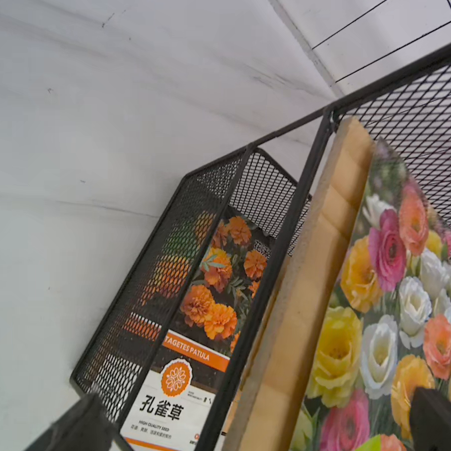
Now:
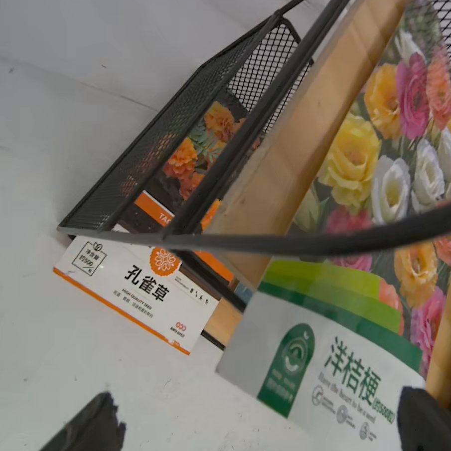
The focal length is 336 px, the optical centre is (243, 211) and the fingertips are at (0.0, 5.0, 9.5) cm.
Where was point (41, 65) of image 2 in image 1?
[23, 193]
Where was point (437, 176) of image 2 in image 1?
[422, 300]
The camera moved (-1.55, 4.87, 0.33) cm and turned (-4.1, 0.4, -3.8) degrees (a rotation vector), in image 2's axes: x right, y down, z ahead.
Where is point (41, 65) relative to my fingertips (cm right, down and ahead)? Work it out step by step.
In image 1: (23, 193)
Lens distortion: small, but non-square pixels can throw off triangulation
Depth ~ 20.4 cm
Right of the camera ~ -12.3 cm
Down from the camera ~ -8.4 cm
From the fingertips = (right, down, depth) - fingertips = (-12.3, -8.4, 20.4) - (0.0, 5.0, 9.5) = (-12.3, -13.4, 10.9) cm
Between the fingers? no
